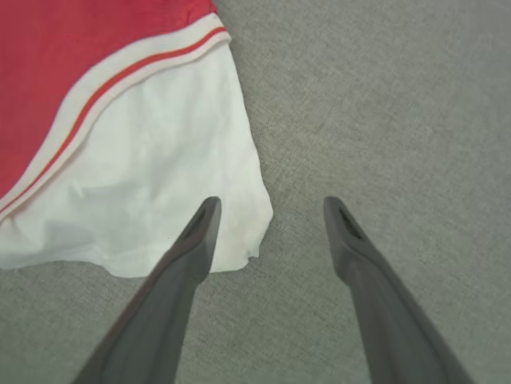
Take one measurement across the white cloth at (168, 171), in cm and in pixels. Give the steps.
Physical span ~ 13.3 cm
Edges: (13, 212), (255, 149)
Span in pixels = sqrt((255 - 13)**2 + (212 - 149)**2) = 250 px
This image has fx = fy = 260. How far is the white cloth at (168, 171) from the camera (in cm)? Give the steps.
Depth = focal length * physical span / span in pixels = 260 * 13.3 / 250 = 13.8 cm
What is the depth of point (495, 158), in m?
0.180
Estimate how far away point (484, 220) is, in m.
0.173
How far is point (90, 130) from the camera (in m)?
0.137
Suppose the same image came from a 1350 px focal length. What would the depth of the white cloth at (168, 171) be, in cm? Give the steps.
Depth = focal length * physical span / span in pixels = 1350 * 13.3 / 250 = 71.8 cm
